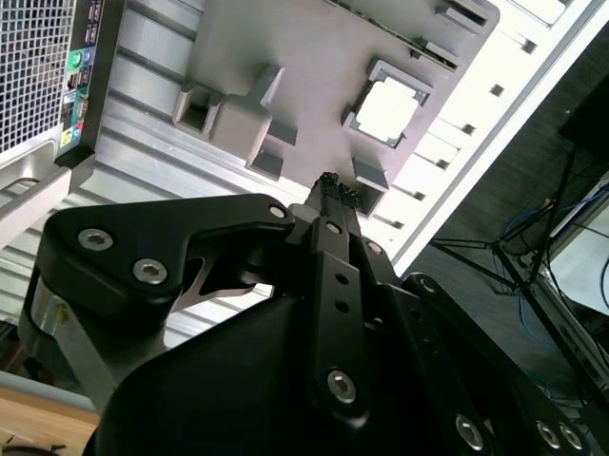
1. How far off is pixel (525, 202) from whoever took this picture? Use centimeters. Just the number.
132.2
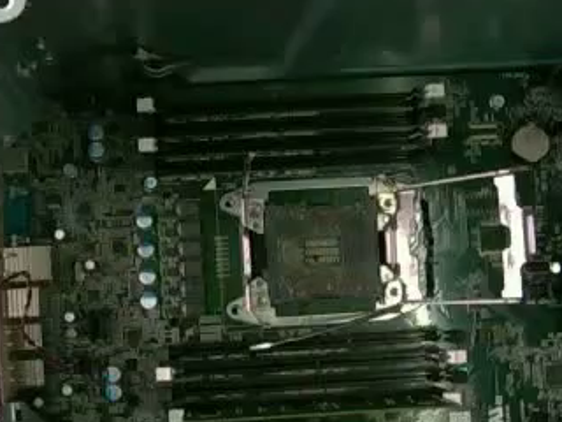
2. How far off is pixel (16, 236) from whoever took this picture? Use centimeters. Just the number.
33.8
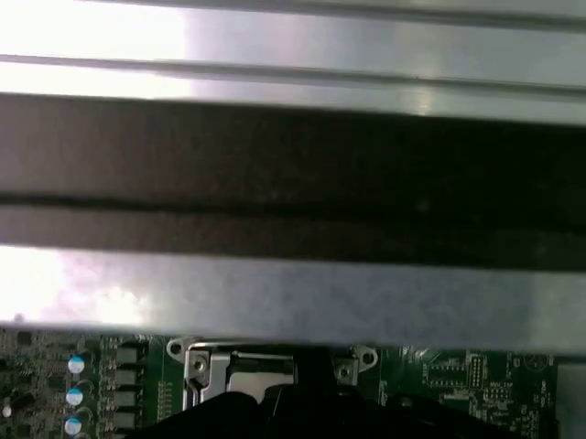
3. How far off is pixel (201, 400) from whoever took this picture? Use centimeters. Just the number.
17.2
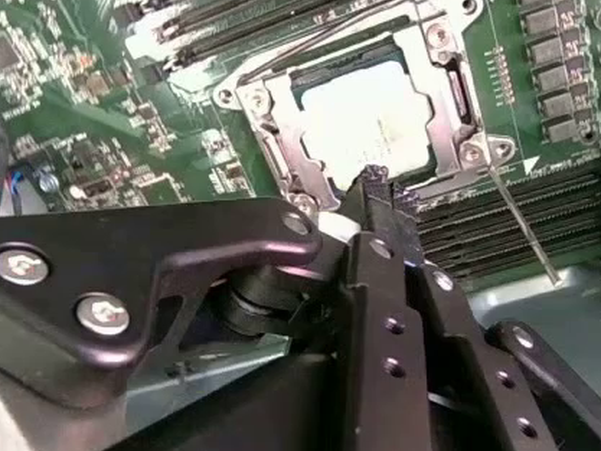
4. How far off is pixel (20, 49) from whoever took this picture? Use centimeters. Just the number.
22.2
